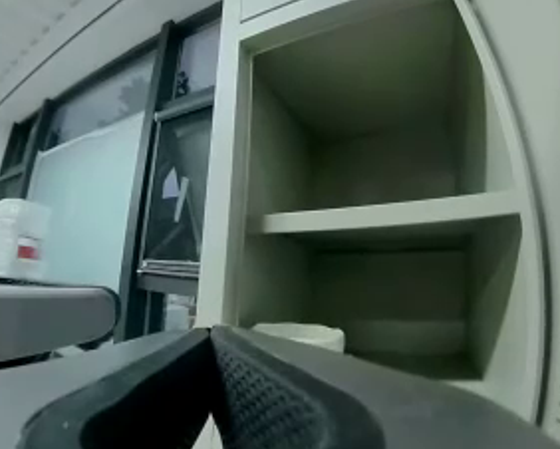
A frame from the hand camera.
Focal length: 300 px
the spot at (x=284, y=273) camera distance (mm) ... 474
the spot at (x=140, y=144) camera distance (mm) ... 1409
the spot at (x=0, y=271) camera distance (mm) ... 958
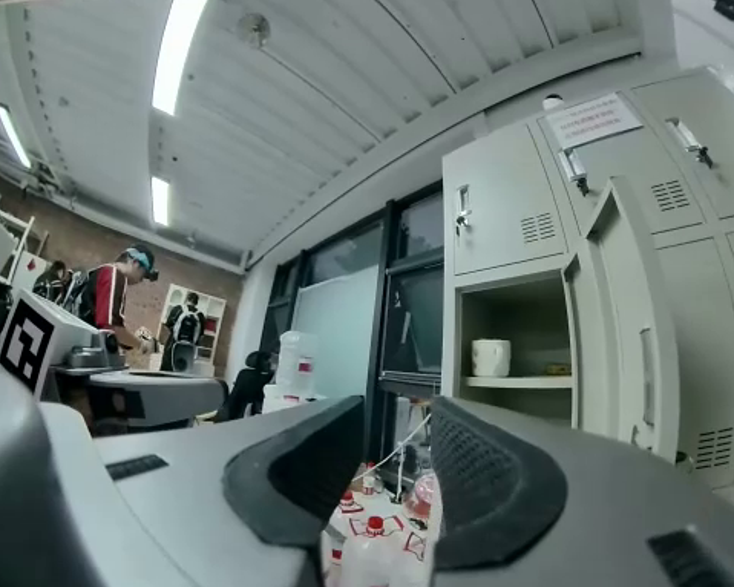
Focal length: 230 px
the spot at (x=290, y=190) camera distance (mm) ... 2555
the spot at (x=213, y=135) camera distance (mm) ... 1783
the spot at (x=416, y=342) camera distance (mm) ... 1641
